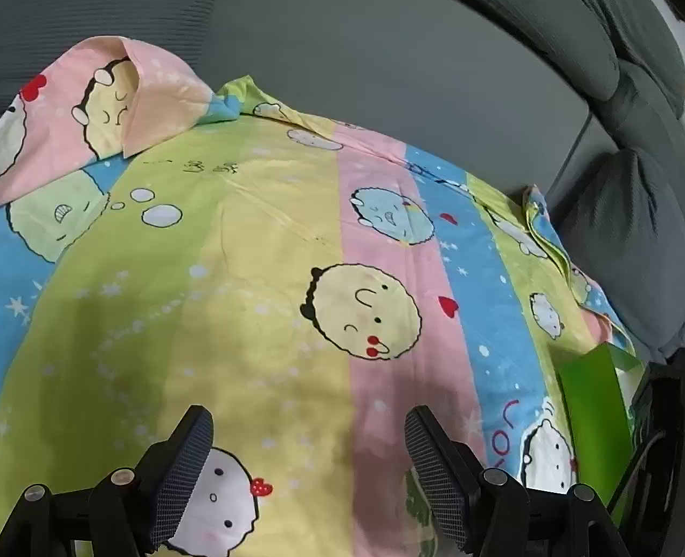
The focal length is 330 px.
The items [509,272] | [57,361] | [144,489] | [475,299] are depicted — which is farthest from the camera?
[509,272]

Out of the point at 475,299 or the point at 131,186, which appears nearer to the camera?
the point at 131,186

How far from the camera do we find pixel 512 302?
0.366m

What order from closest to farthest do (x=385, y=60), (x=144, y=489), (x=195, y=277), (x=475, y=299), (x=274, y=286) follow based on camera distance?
(x=144, y=489)
(x=195, y=277)
(x=274, y=286)
(x=475, y=299)
(x=385, y=60)

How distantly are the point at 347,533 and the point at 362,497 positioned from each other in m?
0.025

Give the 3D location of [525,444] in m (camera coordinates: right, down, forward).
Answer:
(0.172, 0.143, 0.243)

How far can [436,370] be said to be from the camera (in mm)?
256

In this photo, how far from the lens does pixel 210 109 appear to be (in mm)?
364

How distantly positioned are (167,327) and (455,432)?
0.730 feet

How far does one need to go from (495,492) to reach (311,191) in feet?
1.078

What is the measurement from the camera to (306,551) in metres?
0.138

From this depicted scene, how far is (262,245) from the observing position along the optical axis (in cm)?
27.1

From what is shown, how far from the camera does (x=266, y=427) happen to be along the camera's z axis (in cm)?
17.8

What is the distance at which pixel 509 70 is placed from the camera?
457 millimetres

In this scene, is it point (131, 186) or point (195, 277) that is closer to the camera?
point (195, 277)

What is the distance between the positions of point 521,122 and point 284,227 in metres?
0.524

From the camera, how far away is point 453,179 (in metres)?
0.518

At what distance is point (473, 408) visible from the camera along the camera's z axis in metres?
0.245

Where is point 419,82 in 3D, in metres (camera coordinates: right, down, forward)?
(0.132, -0.329, 0.475)

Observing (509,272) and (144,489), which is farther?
(509,272)

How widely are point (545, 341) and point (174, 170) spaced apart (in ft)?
1.522

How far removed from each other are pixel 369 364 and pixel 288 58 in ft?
1.527

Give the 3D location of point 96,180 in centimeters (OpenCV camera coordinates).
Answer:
(-25.2, -11.4, 26.9)
